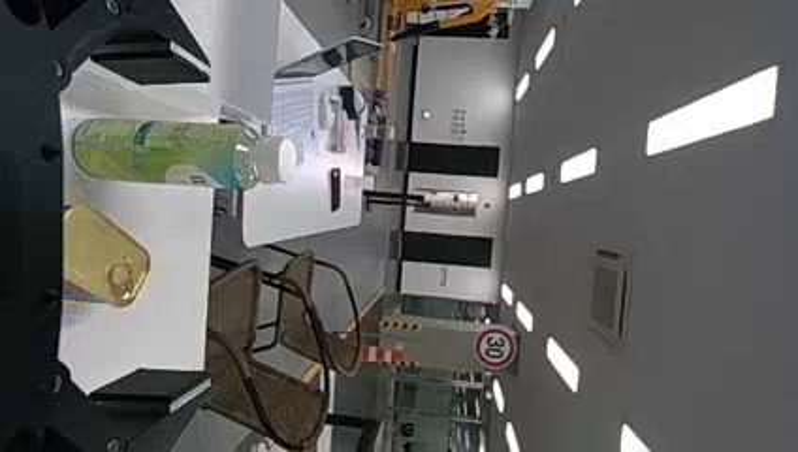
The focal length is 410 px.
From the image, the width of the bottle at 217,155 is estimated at 5.0 centimetres.
